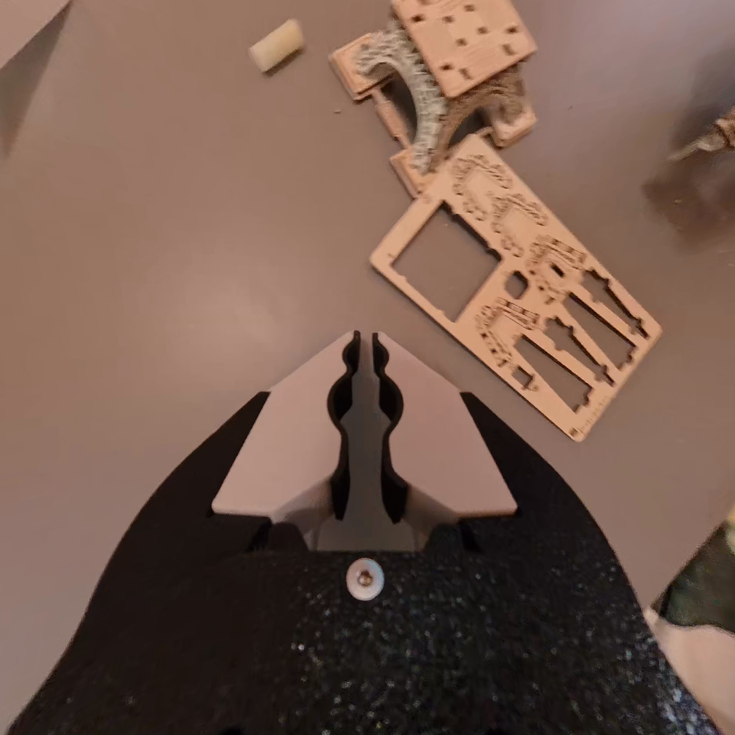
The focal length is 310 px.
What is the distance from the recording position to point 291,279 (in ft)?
0.537

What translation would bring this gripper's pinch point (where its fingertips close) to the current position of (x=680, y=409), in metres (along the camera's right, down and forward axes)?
(0.201, 0.041, 0.046)

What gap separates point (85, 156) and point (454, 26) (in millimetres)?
180

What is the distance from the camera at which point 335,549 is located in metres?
0.170

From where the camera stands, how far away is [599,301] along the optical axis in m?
0.183

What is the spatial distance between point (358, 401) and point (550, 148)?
18.6 centimetres

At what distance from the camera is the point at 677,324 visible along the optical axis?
0.645 feet

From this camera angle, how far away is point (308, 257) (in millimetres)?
164

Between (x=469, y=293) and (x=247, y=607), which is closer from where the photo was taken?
(x=247, y=607)

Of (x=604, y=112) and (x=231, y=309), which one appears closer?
(x=231, y=309)

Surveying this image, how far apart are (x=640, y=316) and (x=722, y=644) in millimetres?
251

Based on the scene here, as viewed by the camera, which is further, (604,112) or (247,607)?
(604,112)

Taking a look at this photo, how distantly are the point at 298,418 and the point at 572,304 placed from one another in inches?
7.17

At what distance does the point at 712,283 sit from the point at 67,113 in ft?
1.231

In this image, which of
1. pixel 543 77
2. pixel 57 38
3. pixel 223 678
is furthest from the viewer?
pixel 543 77

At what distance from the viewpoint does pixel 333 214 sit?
166mm

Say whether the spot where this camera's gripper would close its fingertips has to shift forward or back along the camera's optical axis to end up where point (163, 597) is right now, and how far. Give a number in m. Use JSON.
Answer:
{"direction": "back", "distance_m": 0.102}

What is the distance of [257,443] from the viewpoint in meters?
0.079

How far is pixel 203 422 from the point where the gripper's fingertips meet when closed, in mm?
95

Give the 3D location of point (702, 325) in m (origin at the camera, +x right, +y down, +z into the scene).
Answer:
(0.216, -0.027, 0.199)

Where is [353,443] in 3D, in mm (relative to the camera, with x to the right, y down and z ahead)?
(-8, 42, 170)

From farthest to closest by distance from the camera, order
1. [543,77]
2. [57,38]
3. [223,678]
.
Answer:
1. [543,77]
2. [57,38]
3. [223,678]

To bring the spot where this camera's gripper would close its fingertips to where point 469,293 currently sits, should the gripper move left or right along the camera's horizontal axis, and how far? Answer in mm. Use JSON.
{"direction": "right", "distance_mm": 59}

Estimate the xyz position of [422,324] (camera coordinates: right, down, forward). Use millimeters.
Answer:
(31, -24, 174)

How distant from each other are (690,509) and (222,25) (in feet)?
1.281

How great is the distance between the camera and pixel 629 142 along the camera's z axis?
7.40 inches

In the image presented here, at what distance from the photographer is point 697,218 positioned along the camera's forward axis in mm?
196
